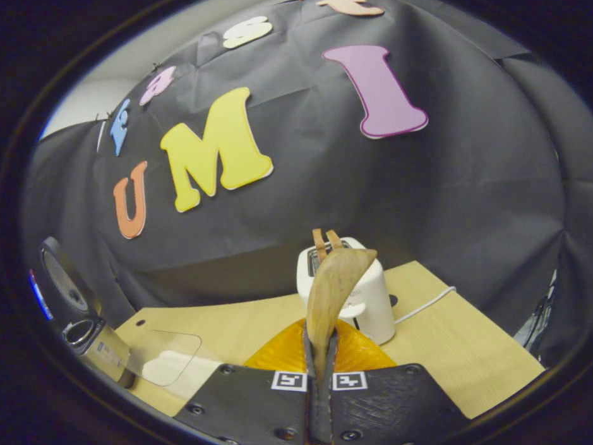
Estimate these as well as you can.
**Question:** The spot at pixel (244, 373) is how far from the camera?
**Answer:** 2.4 inches

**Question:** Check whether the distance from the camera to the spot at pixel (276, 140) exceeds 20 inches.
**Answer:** no

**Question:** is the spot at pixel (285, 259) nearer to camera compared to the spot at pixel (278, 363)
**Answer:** no

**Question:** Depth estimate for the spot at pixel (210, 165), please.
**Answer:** 19.5 inches

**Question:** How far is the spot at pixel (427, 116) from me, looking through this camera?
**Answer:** 13.3 inches

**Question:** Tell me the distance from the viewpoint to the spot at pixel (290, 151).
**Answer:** 16.9 inches

